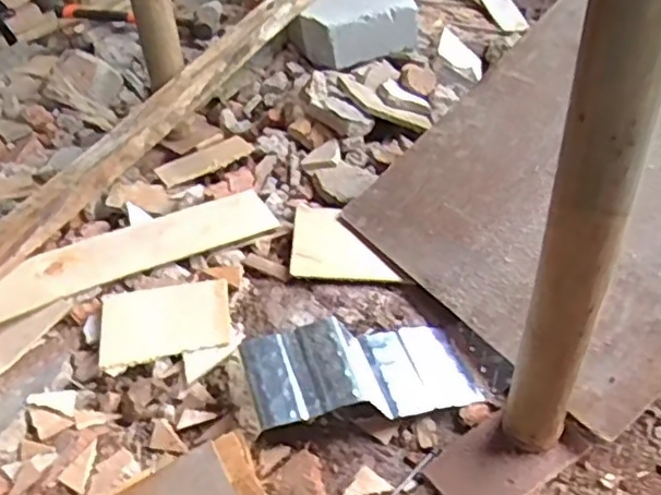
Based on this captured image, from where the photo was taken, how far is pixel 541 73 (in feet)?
3.533

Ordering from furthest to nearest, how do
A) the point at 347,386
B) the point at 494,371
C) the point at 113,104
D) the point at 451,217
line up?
the point at 113,104 → the point at 451,217 → the point at 494,371 → the point at 347,386

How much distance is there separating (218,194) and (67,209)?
0.234 m

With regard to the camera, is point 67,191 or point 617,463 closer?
point 617,463

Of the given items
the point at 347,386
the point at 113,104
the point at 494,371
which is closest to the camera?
the point at 347,386

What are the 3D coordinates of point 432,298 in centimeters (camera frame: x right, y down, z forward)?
(14.2, 7.0, 96.2)

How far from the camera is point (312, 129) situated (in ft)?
4.090

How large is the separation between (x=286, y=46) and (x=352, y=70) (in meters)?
0.149

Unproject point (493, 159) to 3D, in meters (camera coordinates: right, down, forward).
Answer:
(0.245, -0.132, 1.040)

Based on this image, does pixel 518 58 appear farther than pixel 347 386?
Yes

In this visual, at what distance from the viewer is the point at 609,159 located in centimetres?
51.2

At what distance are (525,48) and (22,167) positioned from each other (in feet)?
2.947

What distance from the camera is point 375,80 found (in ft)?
4.534

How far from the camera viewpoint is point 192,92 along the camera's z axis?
4.043ft

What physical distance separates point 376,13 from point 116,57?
0.611 m

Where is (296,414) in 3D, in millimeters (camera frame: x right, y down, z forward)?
(-39, 189, 783)

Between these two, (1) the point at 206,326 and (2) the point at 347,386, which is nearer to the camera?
(2) the point at 347,386

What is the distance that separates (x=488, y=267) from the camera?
3.138 feet

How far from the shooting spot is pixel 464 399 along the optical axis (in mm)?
876

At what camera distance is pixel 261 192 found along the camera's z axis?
3.884 ft

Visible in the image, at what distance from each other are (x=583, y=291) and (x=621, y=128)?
0.587 feet

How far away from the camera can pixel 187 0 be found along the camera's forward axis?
1.870 meters

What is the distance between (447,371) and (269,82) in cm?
76.5
